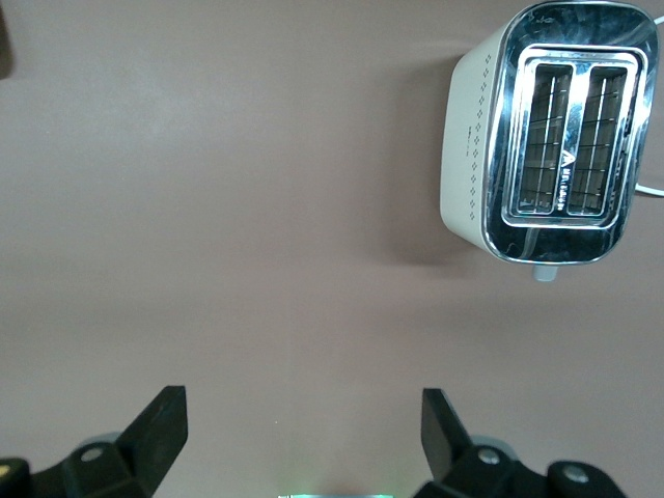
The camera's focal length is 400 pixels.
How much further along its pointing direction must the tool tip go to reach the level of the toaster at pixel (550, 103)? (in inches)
10 in.

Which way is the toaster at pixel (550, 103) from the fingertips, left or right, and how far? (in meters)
Right by 0.23 m.

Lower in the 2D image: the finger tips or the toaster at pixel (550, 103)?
The finger tips.

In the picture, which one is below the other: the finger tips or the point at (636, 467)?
The point at (636, 467).

